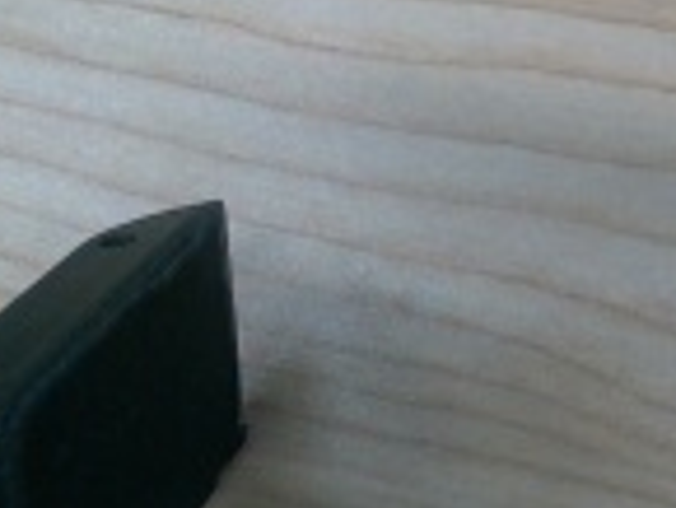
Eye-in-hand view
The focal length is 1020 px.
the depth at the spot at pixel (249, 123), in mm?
121 mm from the camera.
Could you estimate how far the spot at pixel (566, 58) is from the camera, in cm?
Around 11.7 cm.
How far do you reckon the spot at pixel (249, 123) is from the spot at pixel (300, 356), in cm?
My estimate is 3.0 cm.
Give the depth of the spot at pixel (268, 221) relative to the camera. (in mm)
It's roughly 115 mm from the lens.
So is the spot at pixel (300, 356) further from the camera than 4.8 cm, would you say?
yes
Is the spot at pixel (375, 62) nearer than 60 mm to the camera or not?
no
